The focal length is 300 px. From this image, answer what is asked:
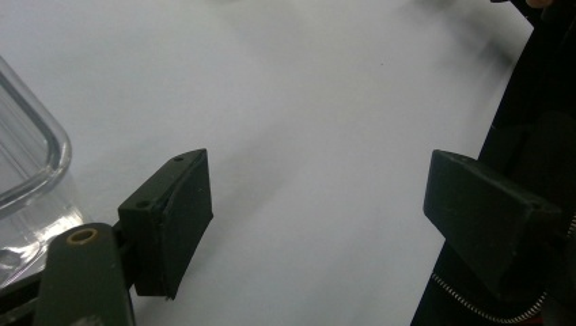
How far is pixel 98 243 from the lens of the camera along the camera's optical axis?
2.38 inches

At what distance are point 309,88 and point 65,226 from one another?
0.151 m

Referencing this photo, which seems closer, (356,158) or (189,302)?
(189,302)

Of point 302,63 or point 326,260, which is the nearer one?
point 326,260

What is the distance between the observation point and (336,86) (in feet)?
0.689

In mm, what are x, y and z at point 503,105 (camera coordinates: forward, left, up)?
(303, -223, 60)

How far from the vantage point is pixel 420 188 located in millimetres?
205

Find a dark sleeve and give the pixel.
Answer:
[530, 136]

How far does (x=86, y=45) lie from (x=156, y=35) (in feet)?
0.116

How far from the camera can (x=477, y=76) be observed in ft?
1.001

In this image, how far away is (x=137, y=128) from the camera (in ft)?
0.463

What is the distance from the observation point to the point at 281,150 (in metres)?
0.170

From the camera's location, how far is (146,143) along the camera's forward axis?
0.459ft

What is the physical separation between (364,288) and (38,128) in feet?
0.564

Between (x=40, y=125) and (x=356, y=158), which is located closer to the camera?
(x=40, y=125)

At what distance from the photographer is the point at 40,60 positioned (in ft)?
0.442

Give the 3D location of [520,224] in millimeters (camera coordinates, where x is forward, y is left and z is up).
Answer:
(66, -52, -14)

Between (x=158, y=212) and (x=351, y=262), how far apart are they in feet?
0.399
